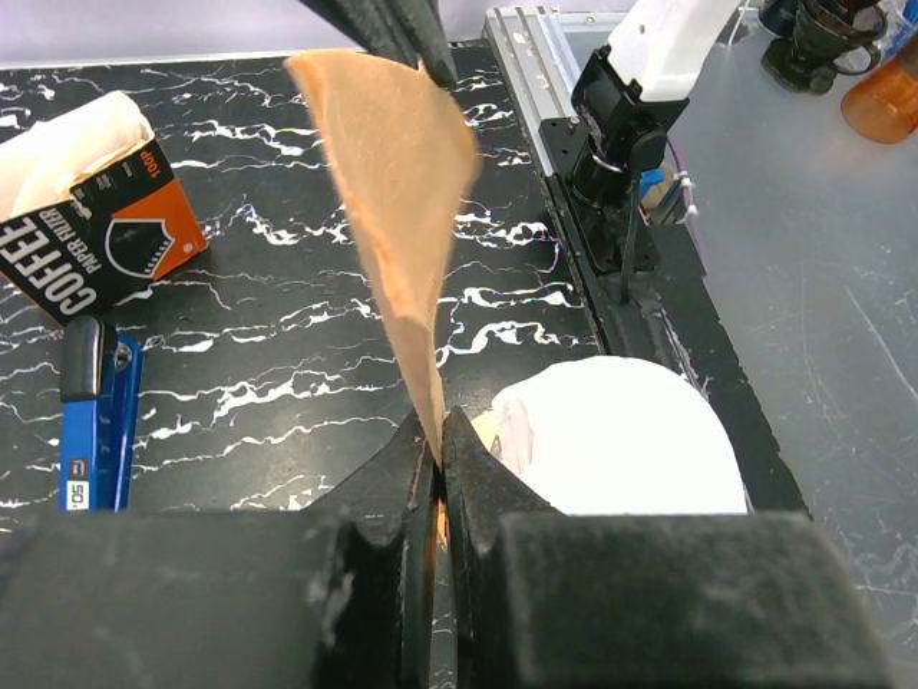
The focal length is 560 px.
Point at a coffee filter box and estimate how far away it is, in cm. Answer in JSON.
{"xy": [96, 218], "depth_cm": 39.4}
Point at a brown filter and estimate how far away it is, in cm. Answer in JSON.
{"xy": [396, 135], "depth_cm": 11.7}
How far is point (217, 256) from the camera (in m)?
0.499
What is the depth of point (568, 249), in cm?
56.1
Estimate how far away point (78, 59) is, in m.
0.590
